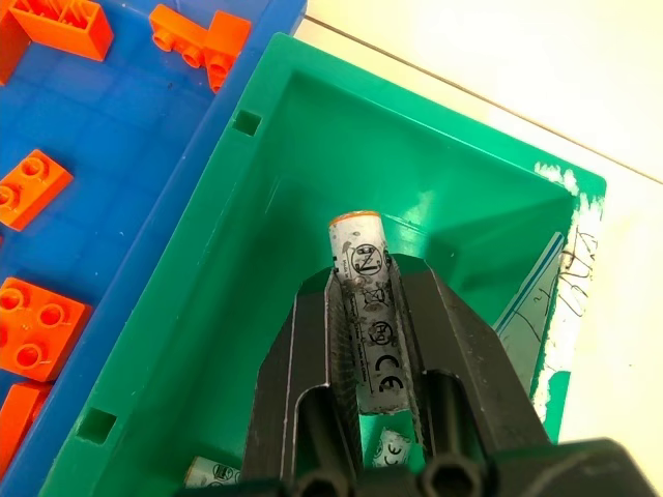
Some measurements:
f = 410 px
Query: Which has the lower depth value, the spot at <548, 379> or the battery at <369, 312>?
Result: the battery at <369, 312>
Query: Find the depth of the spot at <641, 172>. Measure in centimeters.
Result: approximately 26.4 cm
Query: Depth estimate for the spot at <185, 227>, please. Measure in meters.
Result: approximately 0.106 m
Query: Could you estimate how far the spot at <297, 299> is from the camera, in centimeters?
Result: approximately 8.7 cm
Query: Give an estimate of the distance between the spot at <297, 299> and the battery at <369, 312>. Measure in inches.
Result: approximately 0.7 in
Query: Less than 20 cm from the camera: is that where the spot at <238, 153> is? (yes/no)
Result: yes
